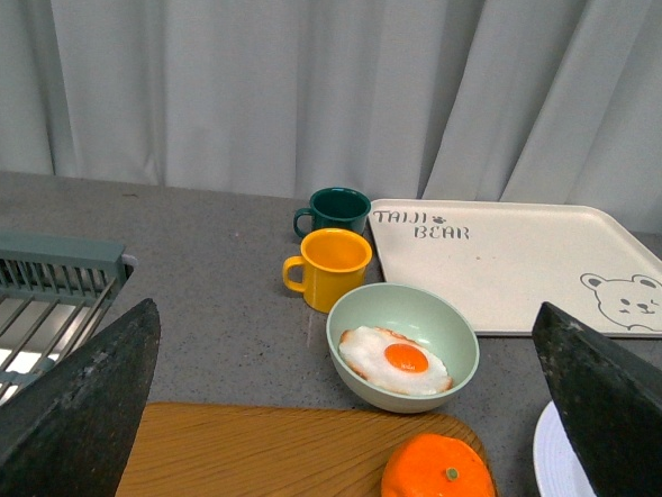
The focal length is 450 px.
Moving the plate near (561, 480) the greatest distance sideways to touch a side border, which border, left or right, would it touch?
left
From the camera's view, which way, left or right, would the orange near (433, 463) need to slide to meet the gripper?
left
